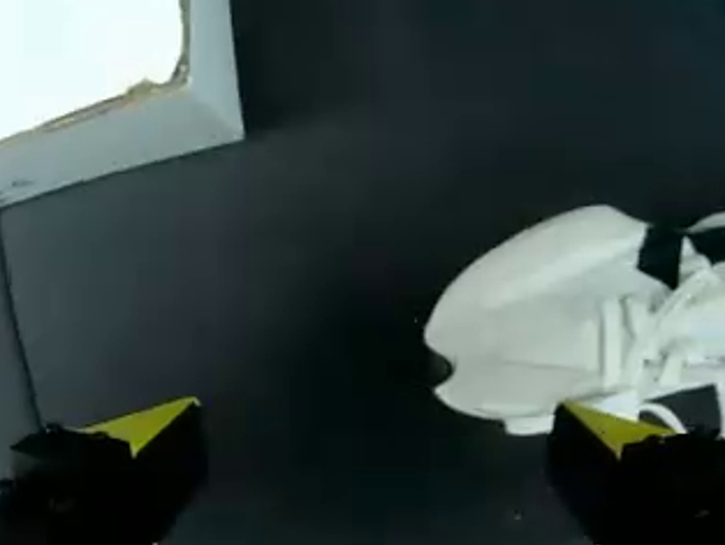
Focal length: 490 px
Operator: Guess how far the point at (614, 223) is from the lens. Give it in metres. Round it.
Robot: roughly 0.24 metres
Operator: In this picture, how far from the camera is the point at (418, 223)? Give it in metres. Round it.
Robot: roughly 0.28 metres
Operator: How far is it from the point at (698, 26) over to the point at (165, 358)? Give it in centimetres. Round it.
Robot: roughly 44 centimetres
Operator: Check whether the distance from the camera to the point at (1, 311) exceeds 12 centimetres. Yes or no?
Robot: yes
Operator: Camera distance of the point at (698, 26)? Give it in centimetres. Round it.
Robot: roughly 27 centimetres
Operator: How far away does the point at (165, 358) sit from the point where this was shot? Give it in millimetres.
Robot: roughly 282 millimetres
